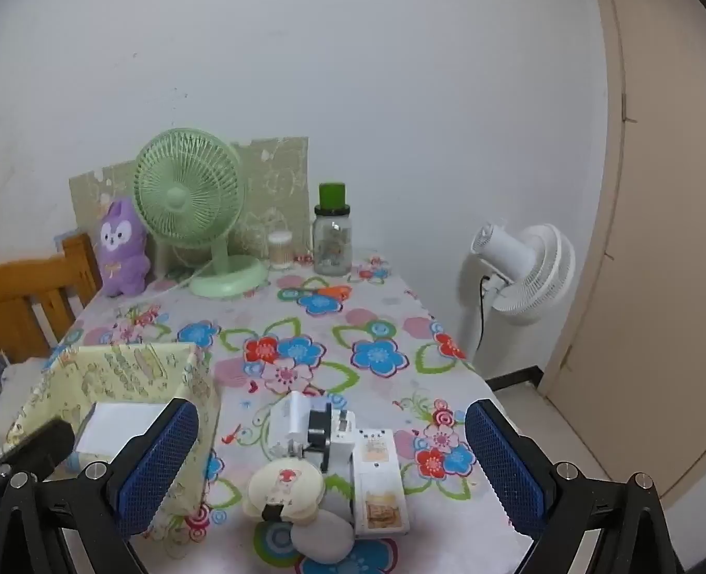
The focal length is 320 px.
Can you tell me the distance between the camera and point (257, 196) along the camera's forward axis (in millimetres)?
683

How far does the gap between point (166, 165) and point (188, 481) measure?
44.9 centimetres

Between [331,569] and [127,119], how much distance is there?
840 mm

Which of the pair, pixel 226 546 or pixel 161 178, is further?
pixel 161 178

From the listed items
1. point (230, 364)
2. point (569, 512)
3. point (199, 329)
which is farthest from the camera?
point (199, 329)

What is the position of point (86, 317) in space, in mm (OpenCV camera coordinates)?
(-554, 53, 494)

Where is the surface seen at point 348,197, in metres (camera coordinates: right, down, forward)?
(-0.009, -0.212, 0.739)

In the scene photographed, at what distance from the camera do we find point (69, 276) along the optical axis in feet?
1.843

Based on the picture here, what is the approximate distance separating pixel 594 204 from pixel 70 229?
1.682m

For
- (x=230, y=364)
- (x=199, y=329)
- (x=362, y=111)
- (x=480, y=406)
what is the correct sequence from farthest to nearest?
(x=362, y=111) > (x=199, y=329) > (x=230, y=364) > (x=480, y=406)

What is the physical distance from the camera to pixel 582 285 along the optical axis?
1.029 metres

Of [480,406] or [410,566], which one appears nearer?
[480,406]

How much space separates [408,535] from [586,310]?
1199mm

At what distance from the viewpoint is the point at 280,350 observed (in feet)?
1.453

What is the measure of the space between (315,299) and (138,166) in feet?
1.315

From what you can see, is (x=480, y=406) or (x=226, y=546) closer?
(x=480, y=406)

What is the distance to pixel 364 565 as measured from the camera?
0.188 metres

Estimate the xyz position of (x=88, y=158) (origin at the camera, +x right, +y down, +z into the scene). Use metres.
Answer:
(-0.602, -0.316, 0.507)

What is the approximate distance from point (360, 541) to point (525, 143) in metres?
0.990

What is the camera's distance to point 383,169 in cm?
72.7

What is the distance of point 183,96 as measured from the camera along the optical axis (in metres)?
0.528

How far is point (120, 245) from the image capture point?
0.540 metres

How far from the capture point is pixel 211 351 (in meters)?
0.431
